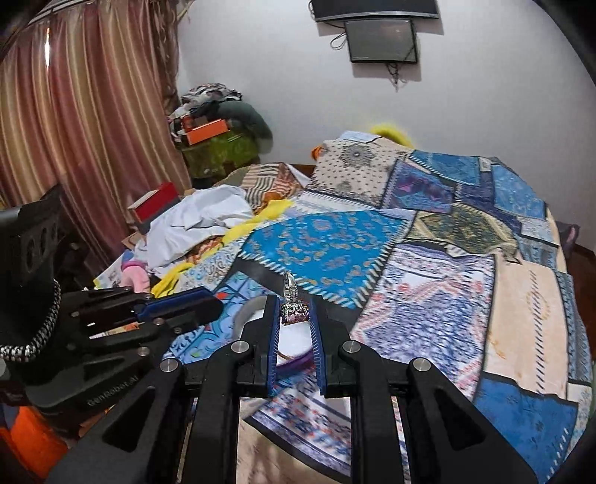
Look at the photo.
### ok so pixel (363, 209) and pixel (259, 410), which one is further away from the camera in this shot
Pixel (363, 209)

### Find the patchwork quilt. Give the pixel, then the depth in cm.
(428, 261), 29 centimeters

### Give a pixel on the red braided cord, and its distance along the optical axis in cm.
This image doesn't seem to have a red braided cord in it.

